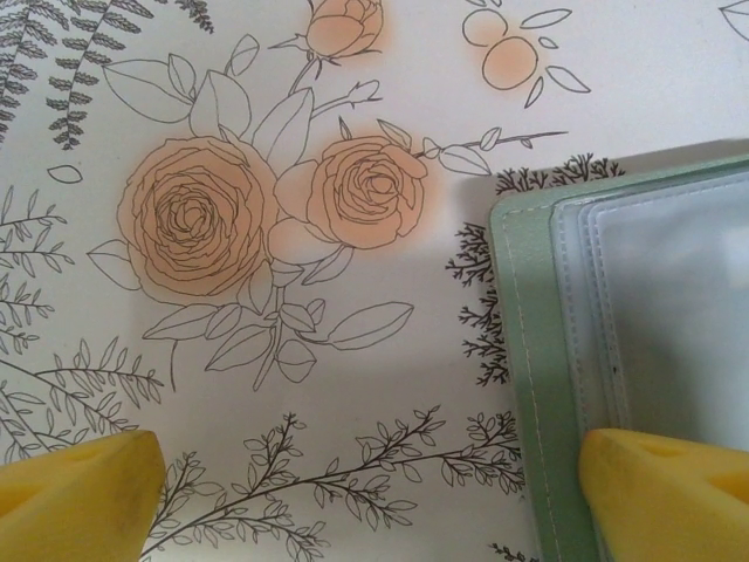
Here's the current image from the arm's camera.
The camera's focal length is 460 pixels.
* **offset from gripper axis to the sage-green card holder at (623, 272):** Right: 0.05 m, up: 0.03 m
